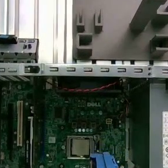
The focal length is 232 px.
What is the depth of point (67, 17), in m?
0.476
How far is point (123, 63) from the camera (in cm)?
47.7
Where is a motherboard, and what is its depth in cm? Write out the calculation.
Location: (77, 137)
Edges: (0, 147), (125, 149)
Apparent size = sqrt((125 - 0)^2 + (149 - 147)^2) = 125 px
Actual size ≈ 24.3 cm
Distance from the camera = focal length * actual size / apparent size = 232 * 24.3 / 125 = 45.1 cm
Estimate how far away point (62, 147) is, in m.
0.446
